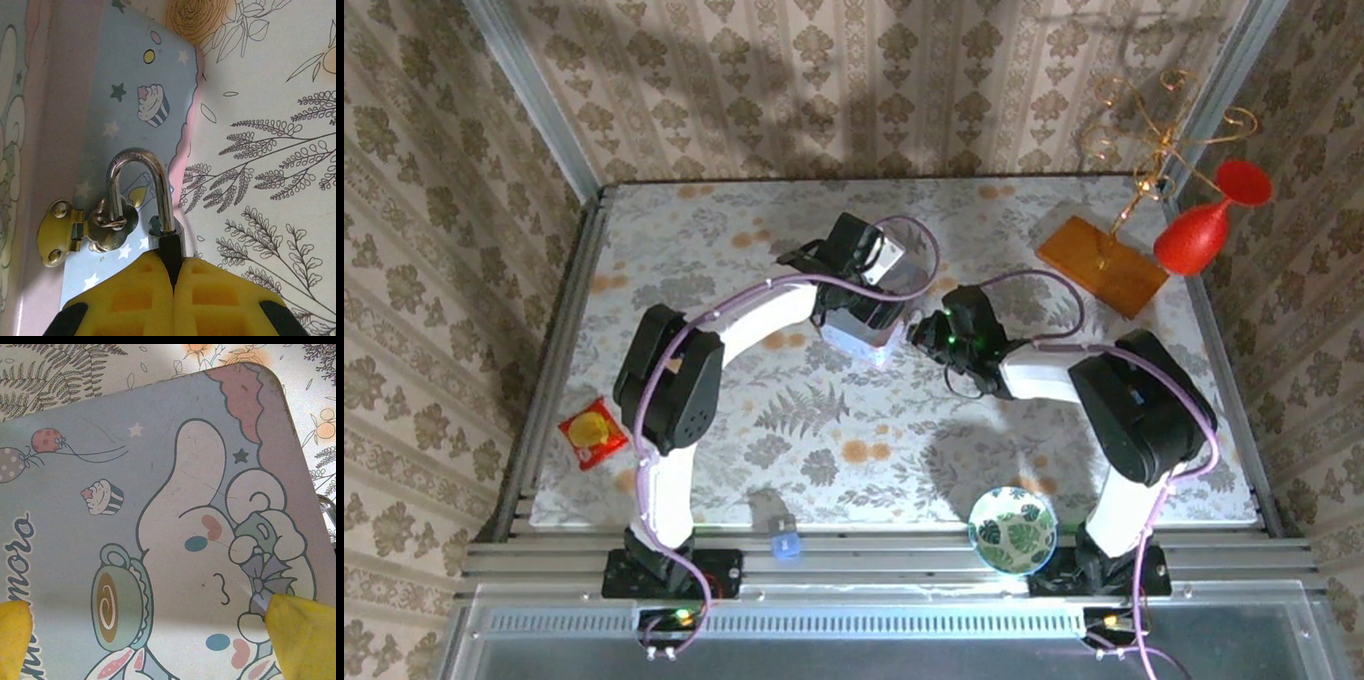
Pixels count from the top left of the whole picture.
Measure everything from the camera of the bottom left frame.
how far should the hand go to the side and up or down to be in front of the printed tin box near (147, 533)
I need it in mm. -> 0 mm left, 21 mm up
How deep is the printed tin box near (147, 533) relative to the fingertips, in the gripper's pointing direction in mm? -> 17 mm
